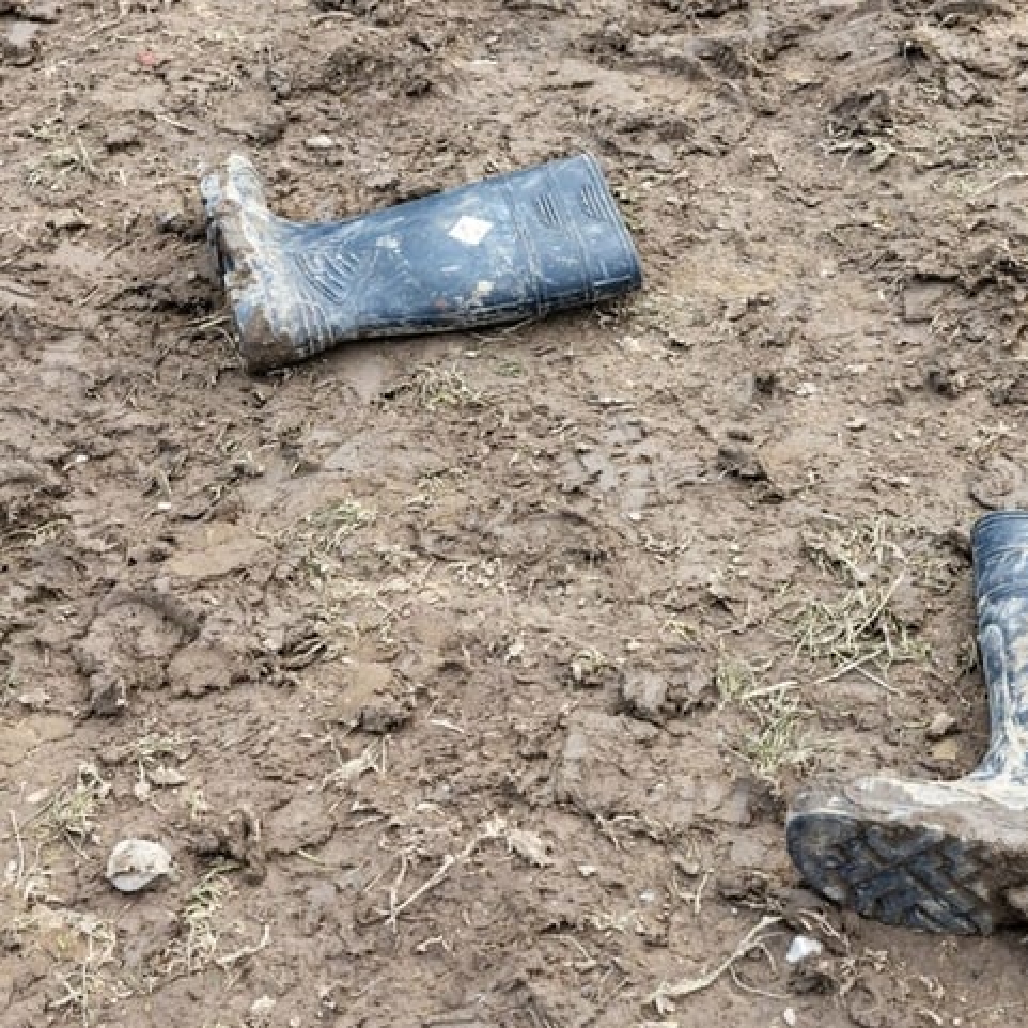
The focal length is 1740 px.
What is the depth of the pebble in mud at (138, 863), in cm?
217.4
